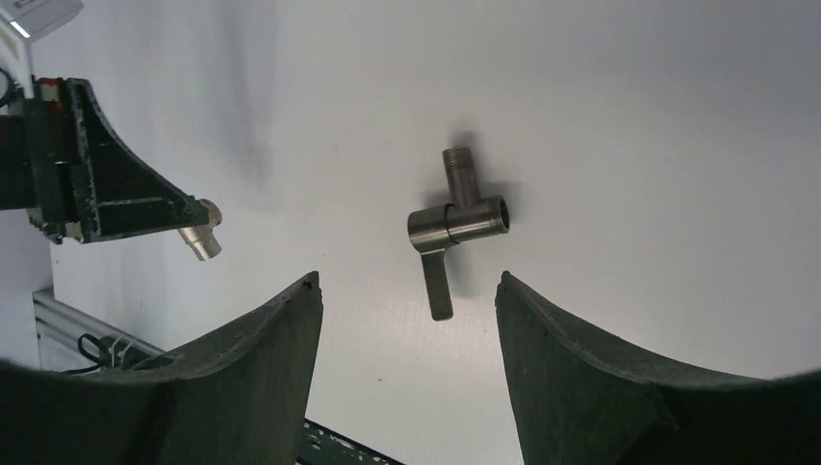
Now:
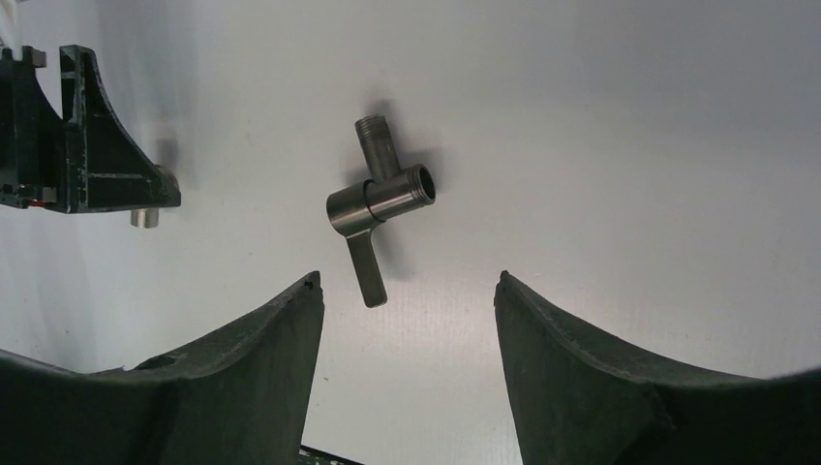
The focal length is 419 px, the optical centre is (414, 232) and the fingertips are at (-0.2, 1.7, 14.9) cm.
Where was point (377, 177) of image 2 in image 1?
[457, 203]
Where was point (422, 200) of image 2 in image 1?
[498, 228]
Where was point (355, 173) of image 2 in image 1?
[437, 195]
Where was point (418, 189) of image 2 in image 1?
[497, 218]
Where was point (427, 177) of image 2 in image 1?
[504, 208]
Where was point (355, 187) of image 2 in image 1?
[436, 209]
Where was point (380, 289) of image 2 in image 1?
[448, 305]
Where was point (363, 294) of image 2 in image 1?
[431, 307]
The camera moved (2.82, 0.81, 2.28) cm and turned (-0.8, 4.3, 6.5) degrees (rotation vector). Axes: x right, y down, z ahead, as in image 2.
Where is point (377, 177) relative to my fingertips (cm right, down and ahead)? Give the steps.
Match in image 1: (457, 203)
Lens distortion: small
Without the rotation = (457, 203) rotated by (0.8, -4.3, -6.5) degrees = (422, 194)
Disparity in x = 422 - 377 = 45 px
Pixels from centre = 422 - 414 = 8 px
Depth = (focal length · move right - pixels from centre · move ahead) / disparity = (419 · 2.82 - 8 · 2.28) / 45 = (1181.58 - 18.24) / 45 = 1163.34 / 45 = 25.9 cm
Right of the camera = (x - centre x) · depth / focal length = (377 - 414) · 25.9 / 419 = -2.3 cm
Down from the camera = (y - centre y) · depth / focal length = (177 - 232) · 25.9 / 419 = -3.4 cm
Offset = (right, down, depth) - fingertips = (-2.3, -3.4, 25.9) - (-0.2, 1.7, 14.9) = (-2.1, -5.1, 11.0) cm
Is that point where the fingertips would close? no
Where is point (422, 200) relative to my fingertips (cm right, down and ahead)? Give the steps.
Match in image 1: (498, 228)
Lens distortion: small
Without the rotation = (498, 228) rotated by (0.8, -4.3, -6.5) degrees = (465, 215)
Disparity in x = 465 - 422 = 43 px
Pixels from centre = 465 - 414 = 51 px
Depth = (focal length · move right - pixels from centre · move ahead) / disparity = (419 · 2.82 - 51 · 2.28) / 43 = (1181.58 - 116.28) / 43 = 1065.3 / 43 = 24.8 cm
Right of the camera = (x - centre x) · depth / focal length = (422 - 414) · 24.8 / 419 = 0.5 cm
Down from the camera = (y - centre y) · depth / focal length = (200 - 232) · 24.8 / 419 = -1.9 cm
Offset = (right, down, depth) - fingertips = (0.5, -1.9, 24.8) - (-0.2, 1.7, 14.9) = (0.7, -3.6, 9.9) cm
Is that point where the fingertips would close? no
